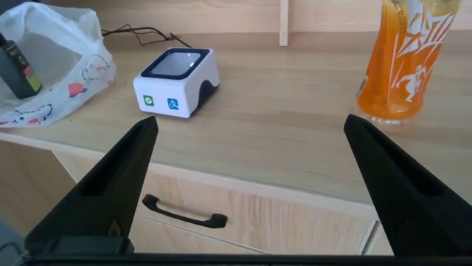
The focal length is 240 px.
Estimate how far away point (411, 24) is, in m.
0.22
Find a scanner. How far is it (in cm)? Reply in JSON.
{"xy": [178, 81], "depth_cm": 33.5}
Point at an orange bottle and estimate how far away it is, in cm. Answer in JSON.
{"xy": [408, 63], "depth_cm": 23.9}
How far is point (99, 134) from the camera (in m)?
0.36
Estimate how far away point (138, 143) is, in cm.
9.8
